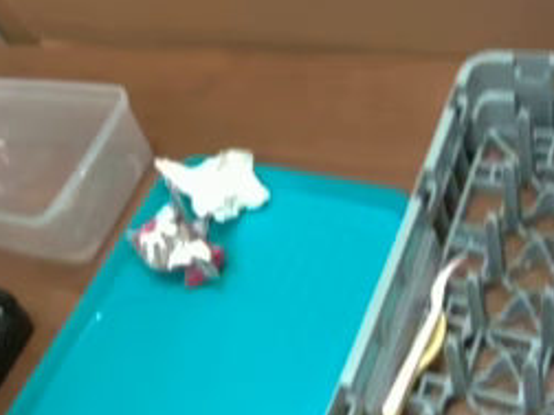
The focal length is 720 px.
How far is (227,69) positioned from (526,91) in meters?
0.39

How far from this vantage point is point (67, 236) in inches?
28.00

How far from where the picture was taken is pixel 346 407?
1.586ft

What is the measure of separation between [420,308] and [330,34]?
39.5cm

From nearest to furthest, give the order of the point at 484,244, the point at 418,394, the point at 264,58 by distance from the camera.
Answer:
the point at 418,394, the point at 484,244, the point at 264,58

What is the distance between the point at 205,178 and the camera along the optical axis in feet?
2.40

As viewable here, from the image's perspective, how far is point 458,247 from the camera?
60.7cm

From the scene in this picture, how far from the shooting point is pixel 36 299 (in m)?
0.75

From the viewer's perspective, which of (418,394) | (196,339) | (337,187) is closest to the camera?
(418,394)

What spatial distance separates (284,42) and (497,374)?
49.6cm

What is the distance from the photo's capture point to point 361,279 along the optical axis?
642mm

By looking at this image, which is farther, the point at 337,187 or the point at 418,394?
the point at 337,187

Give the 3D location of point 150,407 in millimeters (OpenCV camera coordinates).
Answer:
(-112, 177, 627)

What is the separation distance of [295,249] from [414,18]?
11.32 inches

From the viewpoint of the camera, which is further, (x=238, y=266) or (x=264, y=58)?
(x=264, y=58)

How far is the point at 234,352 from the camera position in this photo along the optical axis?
0.64 metres

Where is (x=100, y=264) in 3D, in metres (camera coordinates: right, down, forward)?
(-0.189, 0.061, 0.754)

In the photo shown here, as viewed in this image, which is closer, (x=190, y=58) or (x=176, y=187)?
(x=176, y=187)

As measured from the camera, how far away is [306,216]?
70.6 centimetres

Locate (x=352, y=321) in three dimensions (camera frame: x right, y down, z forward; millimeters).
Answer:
(65, 99, 620)

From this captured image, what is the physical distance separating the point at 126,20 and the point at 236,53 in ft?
0.59

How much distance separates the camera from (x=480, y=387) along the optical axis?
541 mm

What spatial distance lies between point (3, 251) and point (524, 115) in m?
0.58
